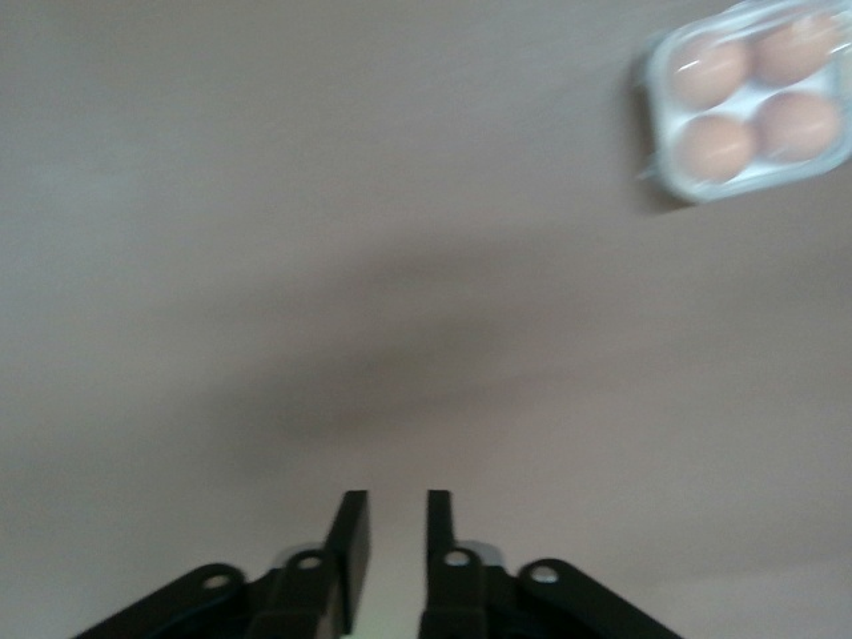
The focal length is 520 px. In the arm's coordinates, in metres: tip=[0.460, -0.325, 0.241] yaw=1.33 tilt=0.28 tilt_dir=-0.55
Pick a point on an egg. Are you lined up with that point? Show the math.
Egg: pixel (711, 65)
Going straight down, the gripper lands at: (444, 294)
Error right in the image ~ 0.154 m
Error up in the image ~ 0.150 m
Image right, in the arm's axes = (cos(yaw), sin(yaw)) = (cos(1.33), sin(1.33)) = (0.238, 0.971)
Image up, in the arm's axes = (-sin(yaw), cos(yaw)) = (-0.971, 0.238)
Move = error right * image right + error up * image up = 0.154 * (0.238, 0.971) + 0.150 * (-0.971, 0.238) = (-0.109, 0.185) m
Goal = tip + move = (0.460, -0.325) + (-0.109, 0.185) = (0.351, -0.140) m
Length of the move = sqrt((-0.109)**2 + 0.185**2) = 0.215 m
Lined up (within 0.02 m)? 0.215 >= 0.02, so no
